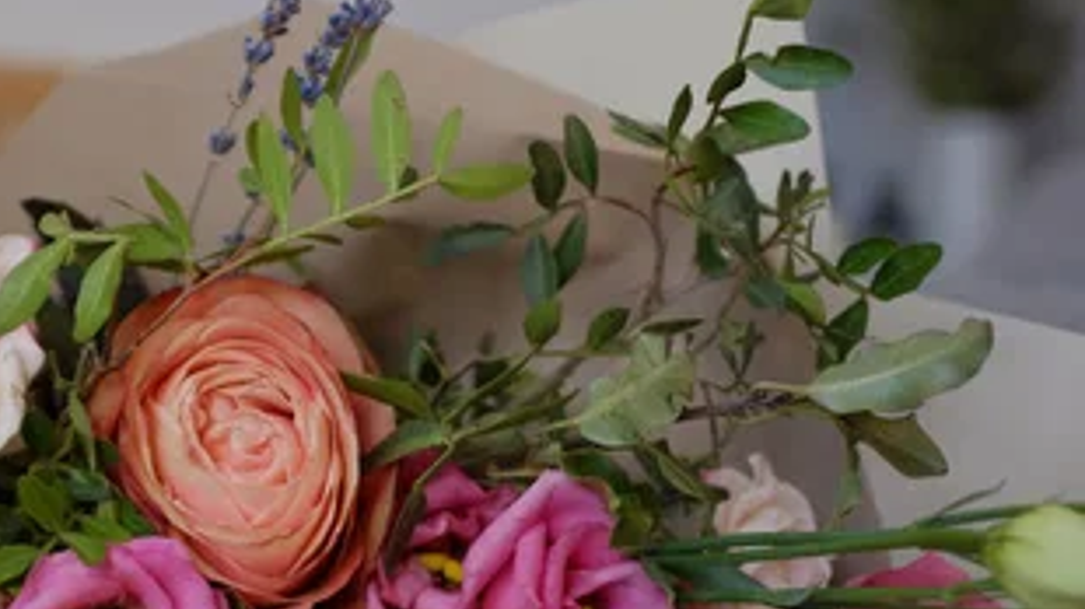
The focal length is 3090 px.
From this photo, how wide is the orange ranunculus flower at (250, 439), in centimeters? 7.7 cm
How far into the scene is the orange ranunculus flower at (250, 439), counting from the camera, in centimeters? 70.6 cm
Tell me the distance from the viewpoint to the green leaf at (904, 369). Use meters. 0.678 m
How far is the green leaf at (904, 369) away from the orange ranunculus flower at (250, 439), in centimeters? 14.8 cm
